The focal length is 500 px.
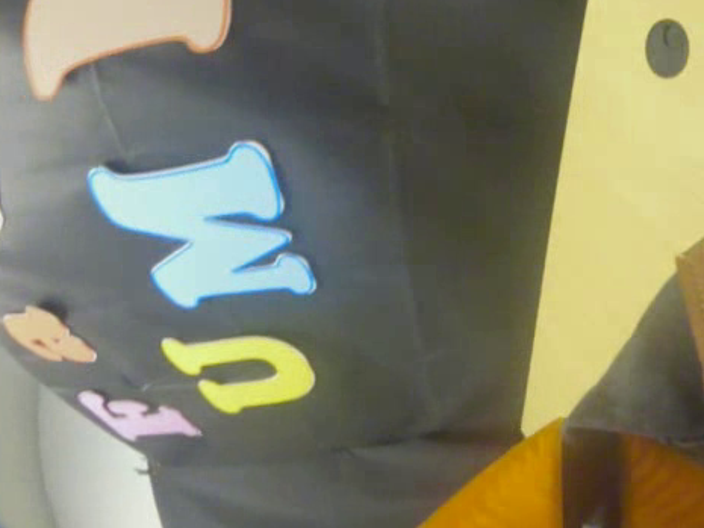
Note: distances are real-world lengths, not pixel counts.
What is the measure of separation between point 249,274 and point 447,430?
0.837m

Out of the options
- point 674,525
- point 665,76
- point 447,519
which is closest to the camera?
point 674,525

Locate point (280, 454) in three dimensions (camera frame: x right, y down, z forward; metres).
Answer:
(-0.276, 0.634, 1.384)

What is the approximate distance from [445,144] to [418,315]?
1.344 ft

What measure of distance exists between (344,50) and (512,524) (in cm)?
62.5

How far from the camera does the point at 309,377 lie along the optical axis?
3.642 feet

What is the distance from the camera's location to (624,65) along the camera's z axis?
39.4 cm

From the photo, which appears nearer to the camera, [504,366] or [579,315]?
[579,315]

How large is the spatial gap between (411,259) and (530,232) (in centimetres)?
21.4

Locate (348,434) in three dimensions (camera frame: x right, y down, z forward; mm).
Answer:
(-51, 536, 1316)

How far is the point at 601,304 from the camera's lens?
57.8 cm

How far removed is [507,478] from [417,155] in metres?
0.629

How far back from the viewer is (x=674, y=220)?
37.3cm

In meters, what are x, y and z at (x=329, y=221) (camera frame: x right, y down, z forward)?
(-0.037, -0.073, 0.769)

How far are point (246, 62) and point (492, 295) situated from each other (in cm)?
63.6

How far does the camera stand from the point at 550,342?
84.1cm

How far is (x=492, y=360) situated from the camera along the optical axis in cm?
108.1

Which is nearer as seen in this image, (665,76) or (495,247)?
(665,76)

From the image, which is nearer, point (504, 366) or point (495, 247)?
point (495, 247)

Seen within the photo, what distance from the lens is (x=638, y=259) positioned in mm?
459

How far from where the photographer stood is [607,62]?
424 mm

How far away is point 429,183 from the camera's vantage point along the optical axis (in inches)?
28.39

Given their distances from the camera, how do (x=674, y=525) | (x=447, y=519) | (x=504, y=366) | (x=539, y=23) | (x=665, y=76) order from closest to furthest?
(x=674, y=525)
(x=447, y=519)
(x=665, y=76)
(x=539, y=23)
(x=504, y=366)
